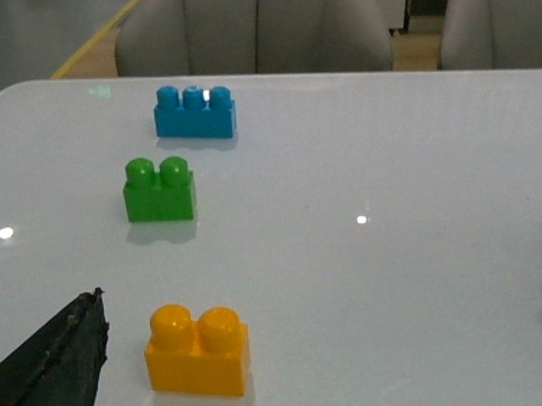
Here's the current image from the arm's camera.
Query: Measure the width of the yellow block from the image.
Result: 2.6 inches
